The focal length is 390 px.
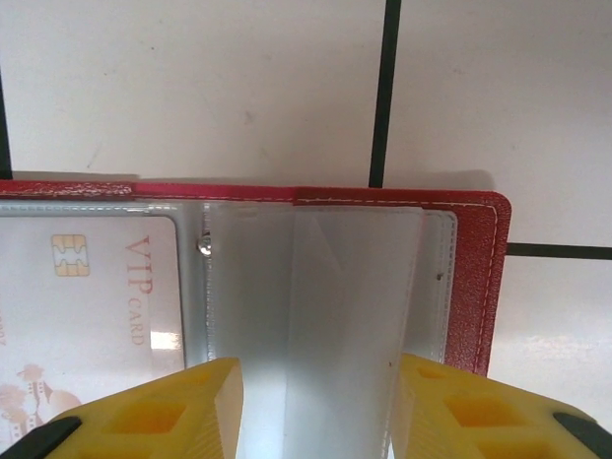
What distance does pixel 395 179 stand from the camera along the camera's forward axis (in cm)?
10.8

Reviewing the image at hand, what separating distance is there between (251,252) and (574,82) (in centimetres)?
9.8

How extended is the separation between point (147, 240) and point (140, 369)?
0.123 feet

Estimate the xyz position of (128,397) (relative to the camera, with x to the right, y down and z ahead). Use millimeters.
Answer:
(-33, 31, 71)

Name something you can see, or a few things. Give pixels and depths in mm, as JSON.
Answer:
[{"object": "card holder", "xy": [475, 290], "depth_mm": 108}]

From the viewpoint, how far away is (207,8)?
0.096 metres

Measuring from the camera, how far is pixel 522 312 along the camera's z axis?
12.0 cm

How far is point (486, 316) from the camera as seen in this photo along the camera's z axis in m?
0.109

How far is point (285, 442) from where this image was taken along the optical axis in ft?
0.366

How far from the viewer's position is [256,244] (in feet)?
0.329

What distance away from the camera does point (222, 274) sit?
103 millimetres

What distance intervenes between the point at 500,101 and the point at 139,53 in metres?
0.095

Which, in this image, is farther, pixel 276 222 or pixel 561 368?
pixel 561 368

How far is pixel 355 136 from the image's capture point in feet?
0.344

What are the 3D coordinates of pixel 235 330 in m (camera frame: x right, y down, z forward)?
(-0.019, 0.028, 0.106)

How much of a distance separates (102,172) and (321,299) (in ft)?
0.221

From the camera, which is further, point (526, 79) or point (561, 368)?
point (561, 368)
